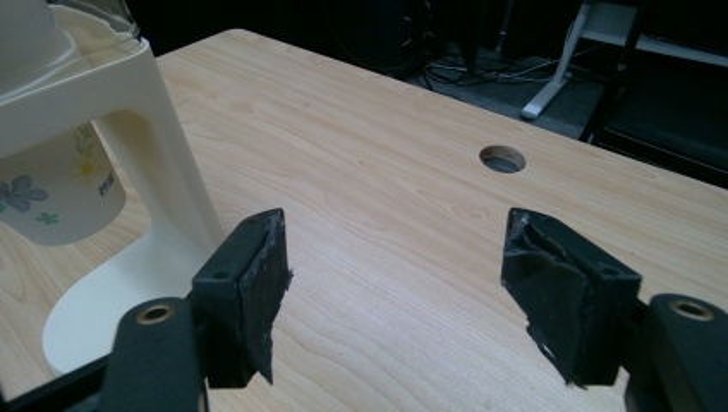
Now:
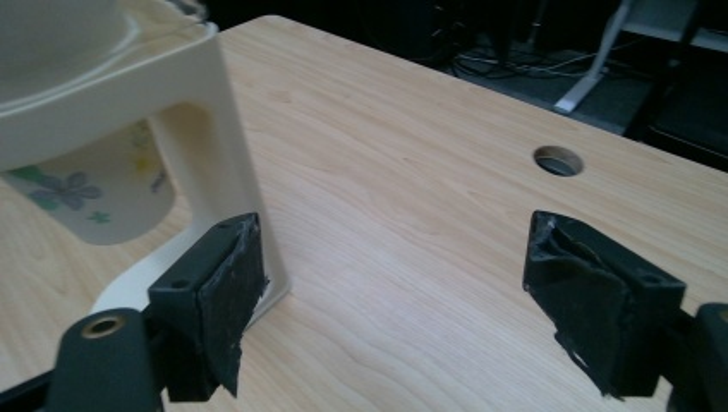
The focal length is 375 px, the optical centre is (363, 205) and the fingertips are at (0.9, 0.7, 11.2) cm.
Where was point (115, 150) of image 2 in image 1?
[58, 155]
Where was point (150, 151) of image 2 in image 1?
[94, 157]
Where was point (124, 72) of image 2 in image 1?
[63, 83]
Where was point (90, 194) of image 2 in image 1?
[36, 197]
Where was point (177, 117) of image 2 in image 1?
[121, 125]
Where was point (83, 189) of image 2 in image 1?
[28, 192]
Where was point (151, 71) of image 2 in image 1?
[89, 81]
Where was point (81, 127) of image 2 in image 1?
[20, 133]
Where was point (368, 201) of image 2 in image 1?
[323, 202]
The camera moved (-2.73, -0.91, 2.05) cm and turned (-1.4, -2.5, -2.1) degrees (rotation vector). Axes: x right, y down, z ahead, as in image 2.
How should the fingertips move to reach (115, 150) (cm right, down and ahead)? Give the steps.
In image 1: (58, 155)
Lens distortion: small
Corrected for the turn = (58, 155) rotated by (1.4, 2.5, 2.1) degrees = (85, 137)
Shift in x = 85 - 115 = -30 px
Pixels from centre = 85 - 363 = -278 px
Depth = (focal length × move right - pixels from centre × move ahead) / shift = (375 × (-2.73) - (-278) × 2.05) / (-30) = (-1023.75 - (-569.9)) / (-30) = -453.85 / (-30) = 15.1 cm
Right of the camera = (x - centre x) × depth / focal length = (115 - 363) × 15.1 / 375 = -10.0 cm
Down from the camera = (y - centre y) × depth / focal length = (150 - 205) × 15.1 / 375 = -2.2 cm
From the fingertips = (right, down, depth) - fingertips = (-10.0, -2.2, 15.1) - (0.9, 0.7, 11.2) = (-10.9, -2.9, 3.9) cm
Would closing now pinch that exact spot? no
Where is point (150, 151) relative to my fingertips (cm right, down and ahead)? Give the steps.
In image 1: (94, 157)
Lens distortion: small
Corrected for the turn = (94, 157) rotated by (1.4, 2.5, 2.1) degrees = (119, 140)
Shift in x = 119 - 150 = -31 px
Pixels from centre = 119 - 363 = -244 px
Depth = (focal length × move right - pixels from centre × move ahead) / shift = (375 × (-2.73) - (-244) × 2.05) / (-31) = (-1023.75 - (-500.2)) / (-31) = -523.55 / (-31) = 16.9 cm
Right of the camera = (x - centre x) × depth / focal length = (150 - 363) × 16.9 / 375 = -9.6 cm
Down from the camera = (y - centre y) × depth / focal length = (151 - 205) × 16.9 / 375 = -2.4 cm
From the fingertips = (right, down, depth) - fingertips = (-9.6, -2.4, 16.9) - (0.9, 0.7, 11.2) = (-10.5, -3.1, 5.7) cm
Would closing now pinch that exact spot? no
